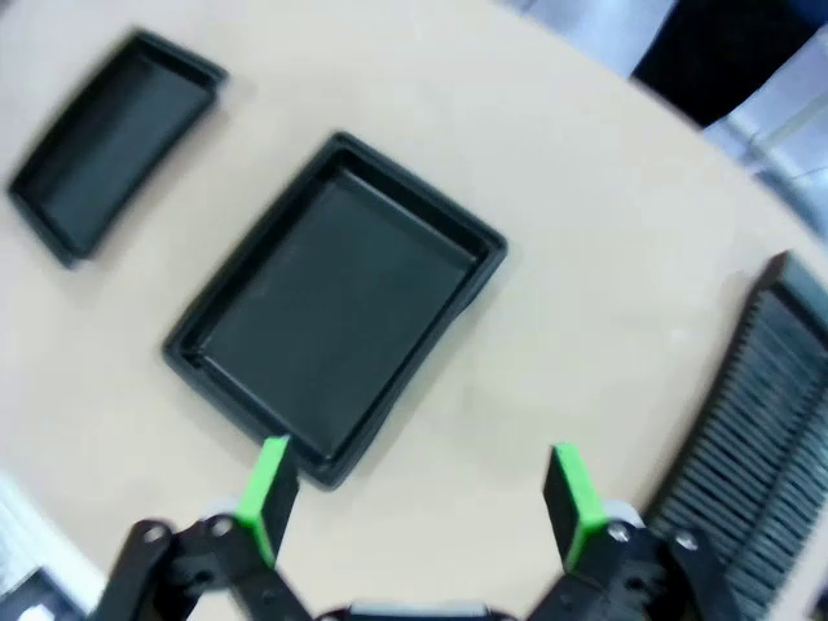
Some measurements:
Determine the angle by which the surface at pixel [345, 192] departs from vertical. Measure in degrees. 89 degrees.
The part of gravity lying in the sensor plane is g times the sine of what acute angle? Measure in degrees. 10 degrees.
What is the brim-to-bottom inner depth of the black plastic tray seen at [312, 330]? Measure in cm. 3 centimetres.
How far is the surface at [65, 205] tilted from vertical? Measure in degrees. 89 degrees.
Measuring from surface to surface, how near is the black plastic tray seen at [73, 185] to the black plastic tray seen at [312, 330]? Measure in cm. 10 centimetres.
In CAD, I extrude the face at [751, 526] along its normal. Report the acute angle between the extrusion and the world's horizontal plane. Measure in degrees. 87 degrees.
